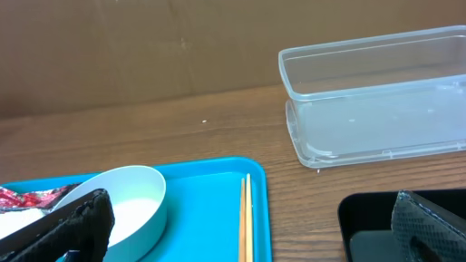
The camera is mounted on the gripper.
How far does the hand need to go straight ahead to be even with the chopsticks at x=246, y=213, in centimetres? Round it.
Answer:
~17 centimetres
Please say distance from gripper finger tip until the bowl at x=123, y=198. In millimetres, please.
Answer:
~321 millimetres
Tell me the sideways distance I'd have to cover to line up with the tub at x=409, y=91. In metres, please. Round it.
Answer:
Right: 0.18 metres
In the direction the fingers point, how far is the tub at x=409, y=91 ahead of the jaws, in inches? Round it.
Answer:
~9 inches
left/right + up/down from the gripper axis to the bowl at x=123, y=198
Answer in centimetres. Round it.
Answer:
Left: 16 centimetres, down: 19 centimetres
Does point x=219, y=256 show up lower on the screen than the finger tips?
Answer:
Yes
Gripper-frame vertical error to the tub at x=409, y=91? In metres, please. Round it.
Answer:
Down: 0.06 metres
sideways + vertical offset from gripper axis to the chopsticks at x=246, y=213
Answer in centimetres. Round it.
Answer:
Left: 1 centimetre and down: 18 centimetres
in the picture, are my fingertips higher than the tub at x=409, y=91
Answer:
No
